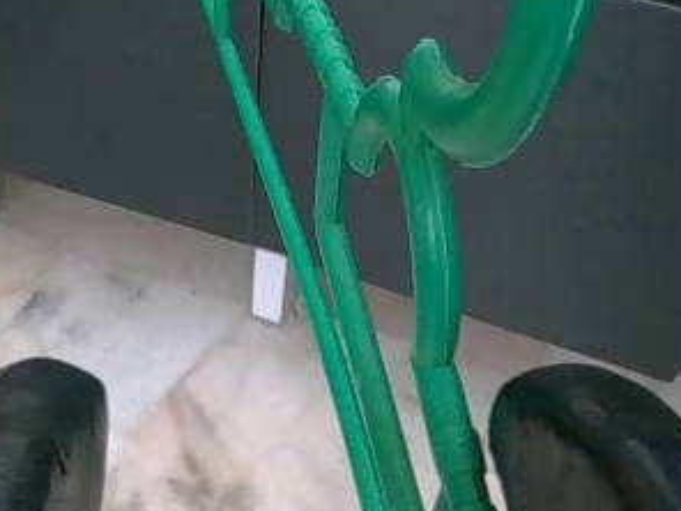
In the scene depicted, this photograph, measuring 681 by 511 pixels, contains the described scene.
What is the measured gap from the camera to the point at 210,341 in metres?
1.05

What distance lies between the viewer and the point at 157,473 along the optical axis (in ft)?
3.09

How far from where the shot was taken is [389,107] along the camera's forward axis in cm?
10.9

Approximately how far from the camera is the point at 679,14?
58.1 cm

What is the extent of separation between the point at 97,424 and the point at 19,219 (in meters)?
1.12

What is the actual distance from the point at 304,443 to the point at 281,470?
0.136ft

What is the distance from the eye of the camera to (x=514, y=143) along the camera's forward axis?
0.271 feet

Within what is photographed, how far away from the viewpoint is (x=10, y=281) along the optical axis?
3.548 ft

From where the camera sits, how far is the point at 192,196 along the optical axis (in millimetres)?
838

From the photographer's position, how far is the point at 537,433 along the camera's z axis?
0.291ft

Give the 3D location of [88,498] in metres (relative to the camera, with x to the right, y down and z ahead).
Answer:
(-0.025, 0.024, 0.088)

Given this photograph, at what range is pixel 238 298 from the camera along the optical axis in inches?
43.26

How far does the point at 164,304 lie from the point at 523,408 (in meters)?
1.02

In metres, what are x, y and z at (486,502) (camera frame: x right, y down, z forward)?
(0.015, 0.026, 0.098)

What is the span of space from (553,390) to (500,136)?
0.082 feet

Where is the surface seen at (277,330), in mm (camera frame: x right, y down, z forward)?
(-74, 87, 1074)
